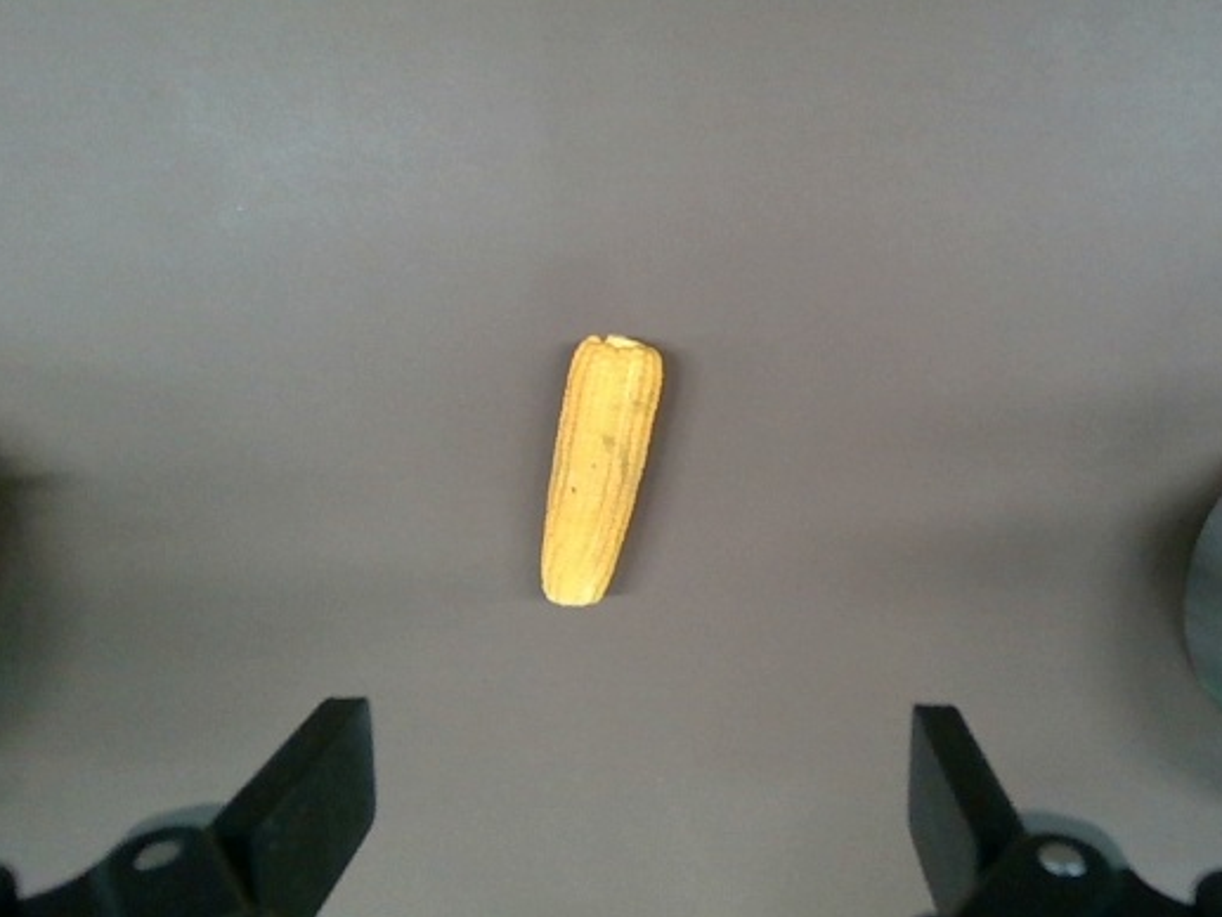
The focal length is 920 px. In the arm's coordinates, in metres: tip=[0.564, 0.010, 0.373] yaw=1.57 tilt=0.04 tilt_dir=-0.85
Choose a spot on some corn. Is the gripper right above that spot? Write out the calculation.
Corn: pixel (613, 391)
Going straight down, the gripper lands at: (703, 405)
Error right in the picture ≈ -0.047 m
Error up in the picture ≈ 0.015 m
Picture right, in the arm's axes = (cos(yaw), sin(yaw)) = (cos(1.57), sin(1.57)) = (0.001, 1.000)
Picture up, in the arm's axes = (-sin(yaw), cos(yaw)) = (-1.000, 0.001)
Move = error right × picture right + error up × picture up = -0.047 × (0.001, 1.000) + 0.015 × (-1.000, 0.001) = (-0.015, -0.047) m
Target = tip + move = (0.564, 0.010) + (-0.015, -0.047) = (0.549, -0.037) m
Distance to move = √((-0.015)² + (-0.047)²) = 0.049 m
Lined up (within 0.02 m)? 0.049 ≥ 0.02, so no
